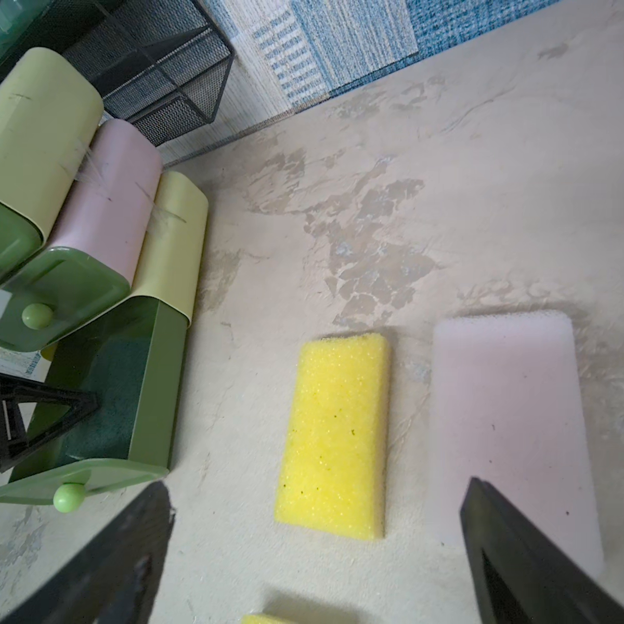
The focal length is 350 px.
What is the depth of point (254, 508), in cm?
25.9
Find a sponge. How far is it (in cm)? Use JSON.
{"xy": [332, 482], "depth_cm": 21.7}
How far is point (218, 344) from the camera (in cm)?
36.4
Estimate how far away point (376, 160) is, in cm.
36.4
